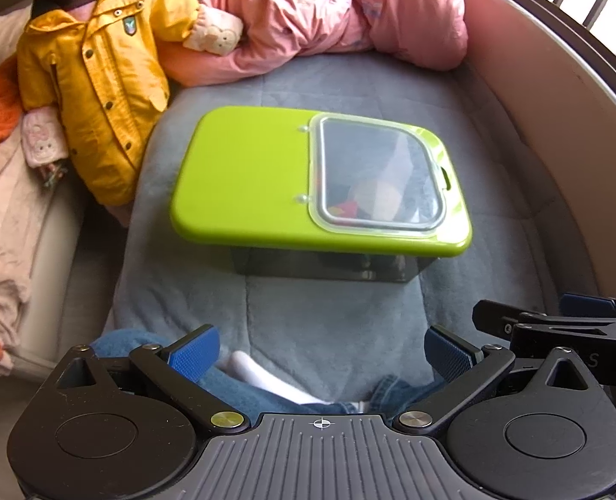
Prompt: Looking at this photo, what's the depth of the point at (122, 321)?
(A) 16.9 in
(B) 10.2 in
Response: A

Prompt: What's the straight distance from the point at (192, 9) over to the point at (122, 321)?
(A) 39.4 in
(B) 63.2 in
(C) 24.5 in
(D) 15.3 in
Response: C

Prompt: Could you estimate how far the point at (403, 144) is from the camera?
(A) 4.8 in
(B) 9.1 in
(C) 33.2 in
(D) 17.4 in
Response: D

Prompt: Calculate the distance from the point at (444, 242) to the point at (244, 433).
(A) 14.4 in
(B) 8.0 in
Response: A

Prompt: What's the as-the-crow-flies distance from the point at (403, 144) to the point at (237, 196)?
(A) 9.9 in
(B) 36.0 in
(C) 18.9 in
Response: A

